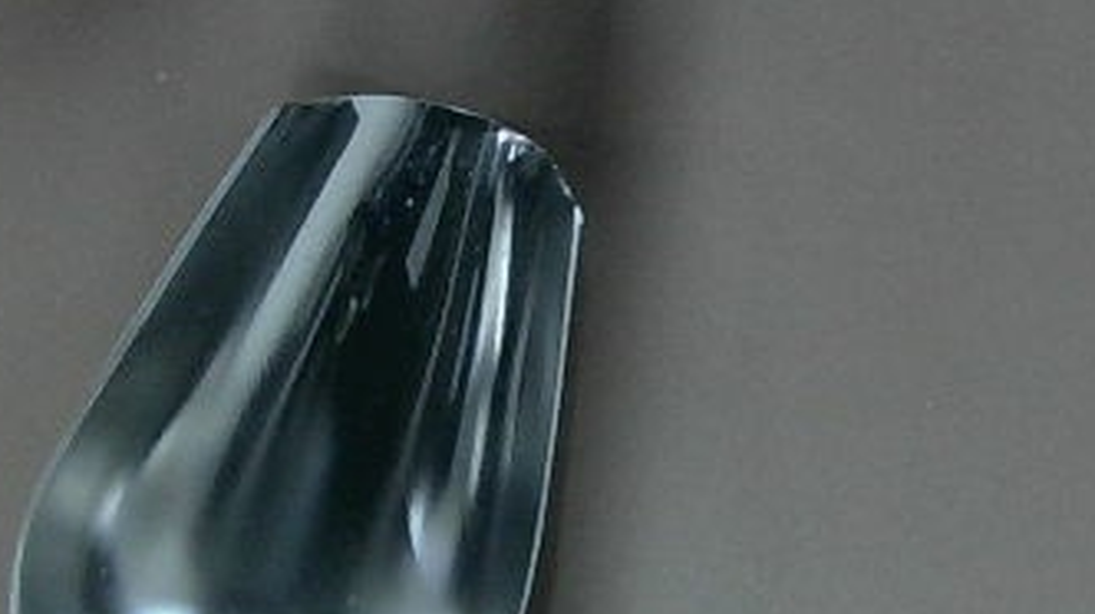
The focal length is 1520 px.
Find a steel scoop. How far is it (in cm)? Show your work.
Pixel: (275, 556)
Edges: (61, 445), (531, 574)
Size in the image = sqrt((531 - 61)^2 + (574 - 445)^2) = 487 px
Actual size: about 9.7 cm
Distance from the camera = focal length * actual size / size in the image = 1520 * 9.7 / 487 = 30.3 cm
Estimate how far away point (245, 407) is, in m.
0.307
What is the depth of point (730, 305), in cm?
33.7
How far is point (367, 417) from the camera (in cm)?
31.0
